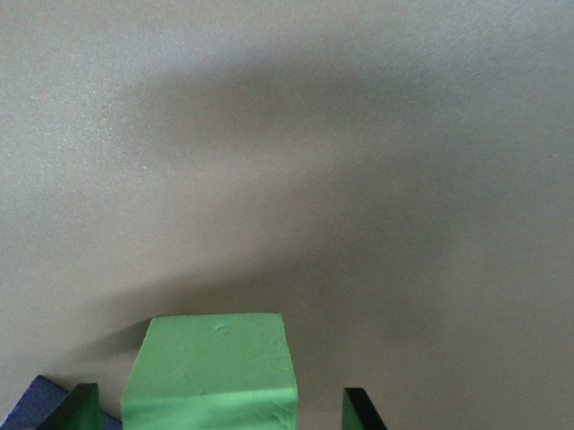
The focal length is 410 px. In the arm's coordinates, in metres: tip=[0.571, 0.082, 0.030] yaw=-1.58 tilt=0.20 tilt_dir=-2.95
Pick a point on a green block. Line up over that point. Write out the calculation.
Green block: at (209, 404)
Spot straight below the gripper: (221, 408)
Error right in the image: about -0.003 m
Error up in the image: about 0.019 m
Image right, in the arm's axes = (cos(yaw), sin(yaw)) = (cos(-1.58), sin(-1.58)) = (-0.009, -1.000)
Image up, in the arm's axes = (-sin(yaw), cos(yaw)) = (1.000, -0.009)
Move = error right * image right + error up * image up = -0.003 * (-0.009, -1.000) + 0.019 * (1.000, -0.009) = (0.019, 0.003) m
New position = tip + move = (0.571, 0.082) + (0.019, 0.003) = (0.590, 0.085) m
Length of the move = sqrt(0.019^2 + 0.003^2) = 0.019 m
Lined up before the move (within 0.02 m)? 0.019 < 0.02, so yes
